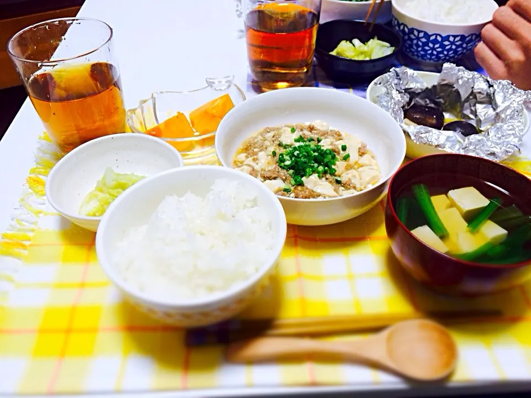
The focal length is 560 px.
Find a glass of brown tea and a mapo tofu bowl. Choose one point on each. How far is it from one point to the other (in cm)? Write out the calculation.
Glass of brown tea: pixel (71, 78), depth ≈ 47.2 cm
Mapo tofu bowl: pixel (315, 150), depth ≈ 46.7 cm
Difference across the image ≈ 21.5 cm
Depth difference = 47.2 - 46.7 = 0.5 cm
Total distance = √(difference across the image² + depth difference²) = √(21.5² + 0.5²) = 21.5 cm
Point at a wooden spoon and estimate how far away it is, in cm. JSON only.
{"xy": [376, 349], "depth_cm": 34.3}
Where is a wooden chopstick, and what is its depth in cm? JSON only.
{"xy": [323, 325], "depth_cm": 36.0}
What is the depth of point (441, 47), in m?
0.580
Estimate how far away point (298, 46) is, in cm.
54.2
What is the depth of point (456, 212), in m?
0.397
